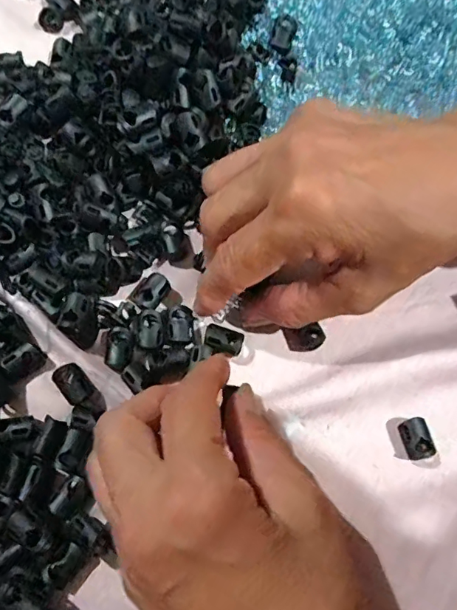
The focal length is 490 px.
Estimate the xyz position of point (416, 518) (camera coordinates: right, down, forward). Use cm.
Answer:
(9.0, 10.2, 22.8)

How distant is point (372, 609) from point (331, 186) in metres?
0.186

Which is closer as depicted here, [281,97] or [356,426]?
[356,426]

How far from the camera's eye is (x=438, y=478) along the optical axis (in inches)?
9.32

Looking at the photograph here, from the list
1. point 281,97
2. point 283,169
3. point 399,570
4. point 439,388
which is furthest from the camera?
point 281,97

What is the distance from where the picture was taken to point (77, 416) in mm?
226

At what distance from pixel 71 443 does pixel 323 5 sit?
29.9cm

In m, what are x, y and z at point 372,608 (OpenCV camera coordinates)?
(0.066, 0.139, 0.213)

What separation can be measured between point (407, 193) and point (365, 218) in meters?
0.020

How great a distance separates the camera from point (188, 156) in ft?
0.889

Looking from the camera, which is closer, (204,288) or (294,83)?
(204,288)

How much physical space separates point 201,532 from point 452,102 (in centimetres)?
29.4

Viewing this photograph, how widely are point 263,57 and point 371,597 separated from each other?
0.965 feet

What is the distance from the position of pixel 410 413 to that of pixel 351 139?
0.441 feet

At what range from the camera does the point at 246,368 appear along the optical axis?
0.833ft

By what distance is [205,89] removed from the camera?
271 millimetres

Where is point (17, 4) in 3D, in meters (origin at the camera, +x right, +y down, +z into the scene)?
(-0.136, -0.190, 0.329)

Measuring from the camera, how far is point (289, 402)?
0.240 metres

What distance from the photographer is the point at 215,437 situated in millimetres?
171

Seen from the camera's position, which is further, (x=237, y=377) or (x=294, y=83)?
(x=294, y=83)

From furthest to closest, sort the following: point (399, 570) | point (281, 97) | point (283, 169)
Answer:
point (281, 97), point (399, 570), point (283, 169)

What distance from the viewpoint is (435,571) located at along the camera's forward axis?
22.0 cm

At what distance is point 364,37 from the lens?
0.314m
